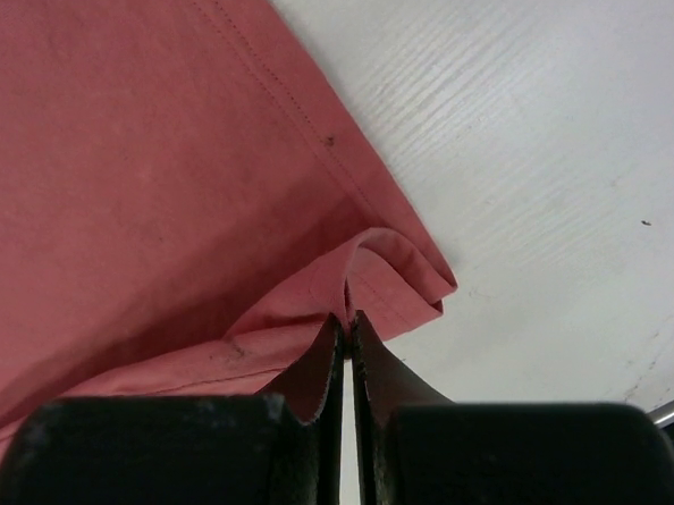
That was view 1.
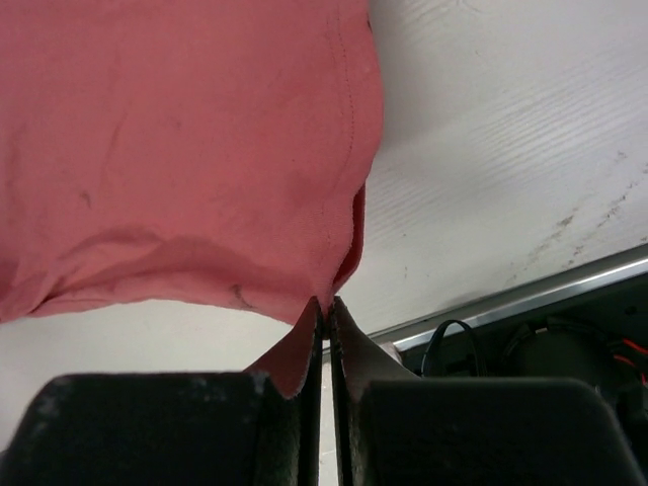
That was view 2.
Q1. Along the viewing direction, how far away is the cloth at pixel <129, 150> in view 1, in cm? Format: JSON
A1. {"estimate_cm": 17.7}

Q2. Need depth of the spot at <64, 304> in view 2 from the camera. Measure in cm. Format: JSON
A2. {"estimate_cm": 35.8}

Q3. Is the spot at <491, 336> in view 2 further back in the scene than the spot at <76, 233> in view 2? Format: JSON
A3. {"estimate": false}

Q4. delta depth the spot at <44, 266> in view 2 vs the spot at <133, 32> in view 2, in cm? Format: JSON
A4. {"estimate_cm": 10.4}

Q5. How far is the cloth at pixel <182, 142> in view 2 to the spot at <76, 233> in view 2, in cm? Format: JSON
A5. {"estimate_cm": 13.9}

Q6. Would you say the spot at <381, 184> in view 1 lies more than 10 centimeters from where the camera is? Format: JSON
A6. {"estimate": true}

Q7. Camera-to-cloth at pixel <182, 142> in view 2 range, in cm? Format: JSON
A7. {"estimate_cm": 27.3}

